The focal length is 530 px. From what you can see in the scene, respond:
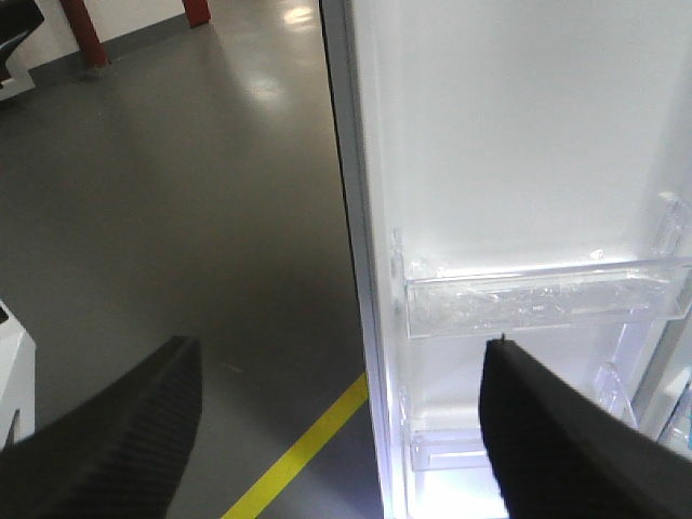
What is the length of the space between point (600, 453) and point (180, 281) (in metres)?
1.667

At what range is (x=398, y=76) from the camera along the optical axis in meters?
0.420

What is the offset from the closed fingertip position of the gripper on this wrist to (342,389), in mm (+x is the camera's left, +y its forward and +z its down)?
(4, 1178, 320)

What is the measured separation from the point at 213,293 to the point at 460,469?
3.225 feet

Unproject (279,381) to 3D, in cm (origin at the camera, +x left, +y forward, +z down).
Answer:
(15.9, 132.9, 33.7)

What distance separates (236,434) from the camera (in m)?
1.238

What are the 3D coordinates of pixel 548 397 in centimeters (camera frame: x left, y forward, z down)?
(-3.5, 9.2, 2.6)

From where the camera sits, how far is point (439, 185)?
502 mm

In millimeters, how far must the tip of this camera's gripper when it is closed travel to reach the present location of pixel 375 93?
310

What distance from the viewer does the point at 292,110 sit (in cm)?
247.3

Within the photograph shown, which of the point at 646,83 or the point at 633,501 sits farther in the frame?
the point at 646,83

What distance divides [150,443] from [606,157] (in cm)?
49.8

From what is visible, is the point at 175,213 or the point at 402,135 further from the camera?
the point at 175,213

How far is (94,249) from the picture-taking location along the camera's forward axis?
1835mm

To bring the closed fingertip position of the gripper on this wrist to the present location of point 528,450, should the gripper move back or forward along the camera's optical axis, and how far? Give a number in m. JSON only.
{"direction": "back", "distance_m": 0.024}

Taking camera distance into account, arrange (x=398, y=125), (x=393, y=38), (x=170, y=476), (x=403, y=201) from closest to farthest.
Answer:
(x=170, y=476) → (x=393, y=38) → (x=398, y=125) → (x=403, y=201)

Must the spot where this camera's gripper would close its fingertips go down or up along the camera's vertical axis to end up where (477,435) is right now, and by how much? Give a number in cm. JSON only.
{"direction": "down", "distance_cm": 23.2}

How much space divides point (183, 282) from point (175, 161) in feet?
2.564

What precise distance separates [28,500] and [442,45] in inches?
16.37

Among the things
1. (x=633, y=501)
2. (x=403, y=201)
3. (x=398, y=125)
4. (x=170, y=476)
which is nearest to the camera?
(x=633, y=501)

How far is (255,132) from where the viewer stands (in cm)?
234.9

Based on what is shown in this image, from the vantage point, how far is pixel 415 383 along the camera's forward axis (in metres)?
0.702

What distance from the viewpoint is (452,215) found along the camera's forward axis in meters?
0.527

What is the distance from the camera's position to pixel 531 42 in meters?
0.420

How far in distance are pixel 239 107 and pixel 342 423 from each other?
179.1 centimetres

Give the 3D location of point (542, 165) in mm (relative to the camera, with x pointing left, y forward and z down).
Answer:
(-184, 495, -74)

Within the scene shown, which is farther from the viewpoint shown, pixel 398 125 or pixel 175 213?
pixel 175 213
